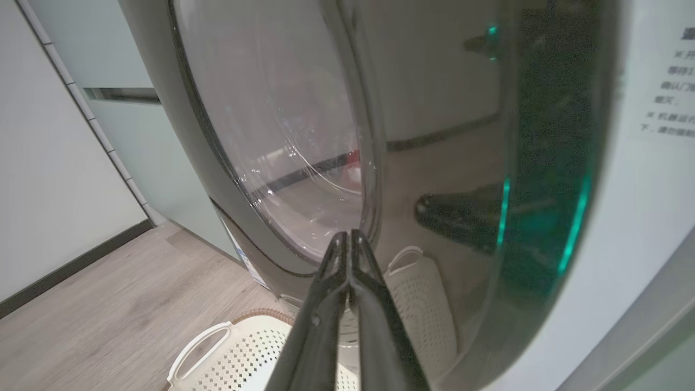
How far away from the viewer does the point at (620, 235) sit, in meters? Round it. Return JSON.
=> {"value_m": 0.15}
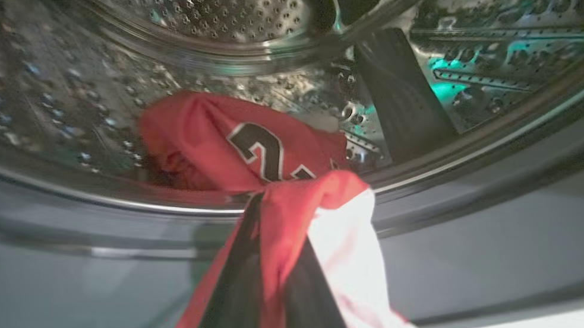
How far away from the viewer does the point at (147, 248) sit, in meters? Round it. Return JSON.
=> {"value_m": 0.17}
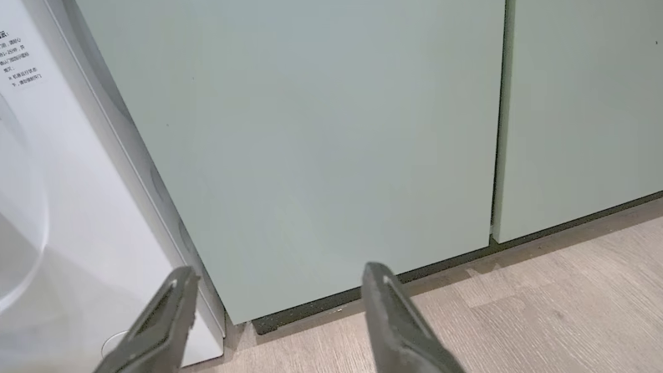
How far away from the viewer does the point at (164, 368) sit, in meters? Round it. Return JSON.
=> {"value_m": 0.07}
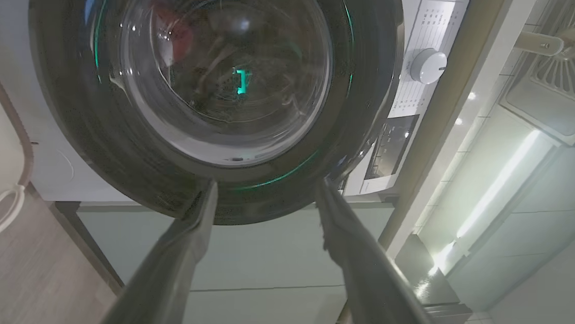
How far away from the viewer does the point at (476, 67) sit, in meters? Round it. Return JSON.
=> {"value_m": 0.42}
